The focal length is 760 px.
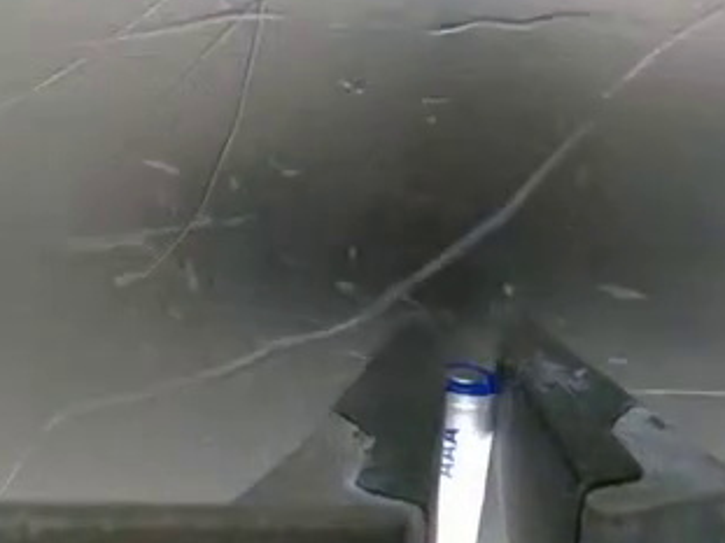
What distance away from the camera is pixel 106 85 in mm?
120

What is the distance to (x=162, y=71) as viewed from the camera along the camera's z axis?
4.68 inches

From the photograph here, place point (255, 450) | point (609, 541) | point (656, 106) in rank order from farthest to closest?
point (255, 450) > point (656, 106) > point (609, 541)

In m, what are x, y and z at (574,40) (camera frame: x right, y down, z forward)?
(0.033, -0.035, 0.114)

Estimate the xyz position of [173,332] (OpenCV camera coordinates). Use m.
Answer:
(-0.032, 0.010, 0.131)

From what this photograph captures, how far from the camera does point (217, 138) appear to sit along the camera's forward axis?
0.398 ft

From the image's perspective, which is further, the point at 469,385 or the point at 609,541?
the point at 469,385

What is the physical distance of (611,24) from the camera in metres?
0.113

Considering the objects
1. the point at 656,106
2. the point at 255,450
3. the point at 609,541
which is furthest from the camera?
the point at 255,450

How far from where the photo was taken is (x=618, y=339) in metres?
0.126

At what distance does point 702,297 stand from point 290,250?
0.224 ft

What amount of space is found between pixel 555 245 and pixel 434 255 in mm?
20

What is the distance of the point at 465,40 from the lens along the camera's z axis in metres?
0.115

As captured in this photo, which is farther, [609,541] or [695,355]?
[695,355]

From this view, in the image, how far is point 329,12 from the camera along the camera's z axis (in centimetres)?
11.5

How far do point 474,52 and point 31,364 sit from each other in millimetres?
93

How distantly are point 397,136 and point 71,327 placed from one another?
65 mm

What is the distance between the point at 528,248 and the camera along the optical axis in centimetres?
12.3

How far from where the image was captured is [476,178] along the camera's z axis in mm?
120

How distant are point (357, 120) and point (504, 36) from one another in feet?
0.086

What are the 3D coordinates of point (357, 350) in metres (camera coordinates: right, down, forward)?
(-0.001, 0.013, 0.130)

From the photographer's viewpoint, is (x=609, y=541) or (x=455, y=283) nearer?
(x=609, y=541)

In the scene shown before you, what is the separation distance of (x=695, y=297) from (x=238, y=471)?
0.276 feet
